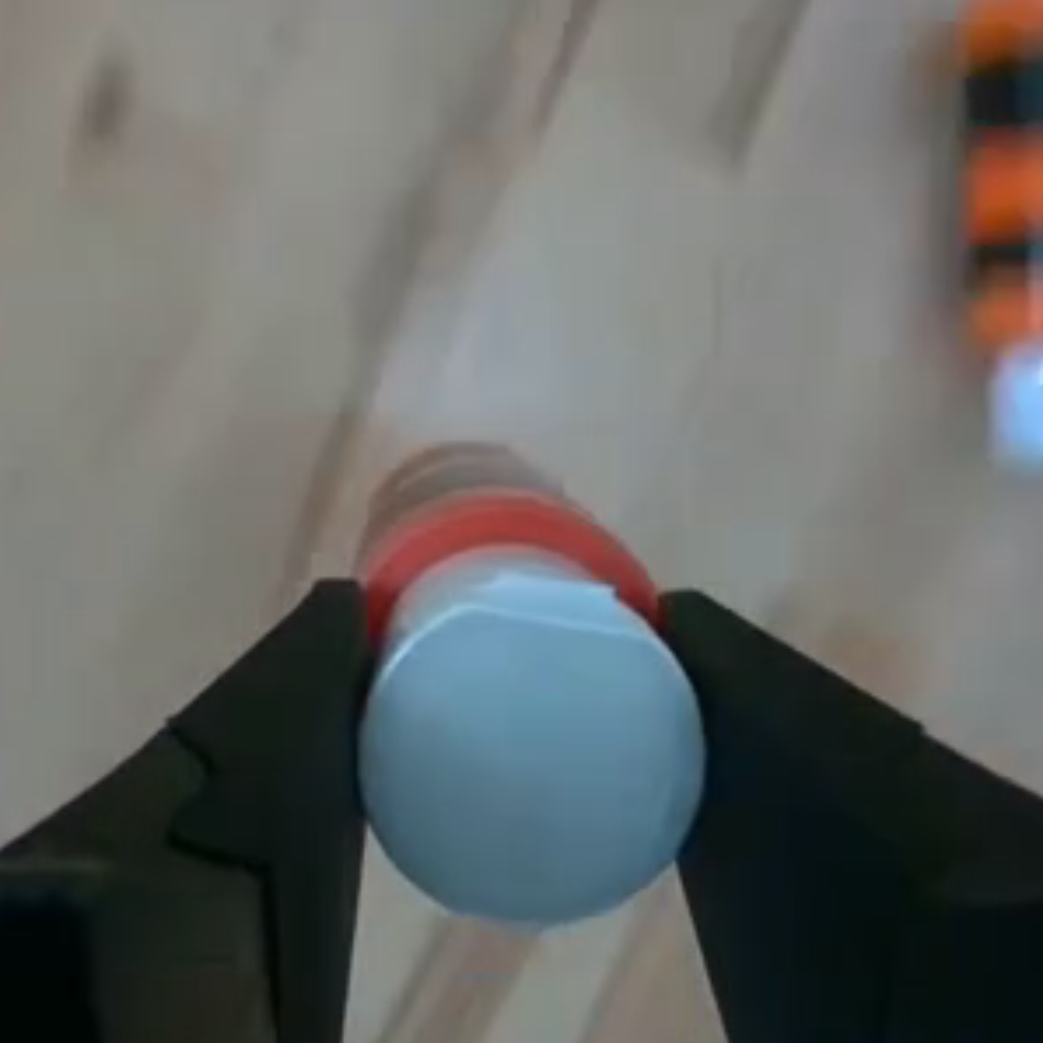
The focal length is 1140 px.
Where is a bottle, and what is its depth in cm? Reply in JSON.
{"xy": [526, 726], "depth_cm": 8.4}
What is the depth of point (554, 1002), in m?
0.249
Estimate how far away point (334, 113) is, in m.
0.233
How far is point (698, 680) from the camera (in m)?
0.088
